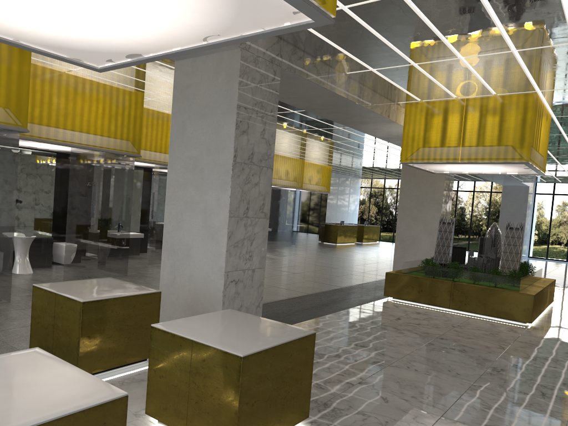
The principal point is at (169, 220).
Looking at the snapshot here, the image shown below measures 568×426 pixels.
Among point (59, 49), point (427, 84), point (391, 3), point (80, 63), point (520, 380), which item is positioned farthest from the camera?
point (427, 84)

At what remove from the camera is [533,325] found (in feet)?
40.3

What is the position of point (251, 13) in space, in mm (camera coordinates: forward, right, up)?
(3807, 670, 1661)

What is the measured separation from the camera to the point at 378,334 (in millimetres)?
10250

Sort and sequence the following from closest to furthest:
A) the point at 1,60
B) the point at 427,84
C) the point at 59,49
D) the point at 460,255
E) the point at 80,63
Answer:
the point at 59,49, the point at 80,63, the point at 1,60, the point at 427,84, the point at 460,255

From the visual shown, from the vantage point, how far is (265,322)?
19.5 ft

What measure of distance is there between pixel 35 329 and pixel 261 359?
150 inches

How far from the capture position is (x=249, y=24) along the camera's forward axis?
13.3 feet

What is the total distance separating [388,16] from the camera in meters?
7.87

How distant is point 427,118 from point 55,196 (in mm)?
11881

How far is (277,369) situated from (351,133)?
672 inches

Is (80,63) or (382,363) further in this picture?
(382,363)

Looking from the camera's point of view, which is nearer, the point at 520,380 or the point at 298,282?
the point at 520,380

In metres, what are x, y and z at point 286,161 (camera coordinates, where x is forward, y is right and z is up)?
(30.73, 7.64, 3.80)

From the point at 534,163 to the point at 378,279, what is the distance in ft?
24.8

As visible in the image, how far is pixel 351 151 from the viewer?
2586cm

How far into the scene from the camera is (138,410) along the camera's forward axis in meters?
5.79

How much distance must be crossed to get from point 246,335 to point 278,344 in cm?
38

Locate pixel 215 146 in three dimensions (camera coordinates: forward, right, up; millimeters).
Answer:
(8749, 865, 1369)

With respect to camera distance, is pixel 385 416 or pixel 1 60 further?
pixel 1 60

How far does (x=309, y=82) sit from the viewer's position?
10336 mm

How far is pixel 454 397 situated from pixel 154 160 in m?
12.8

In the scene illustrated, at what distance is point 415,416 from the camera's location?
6.20m
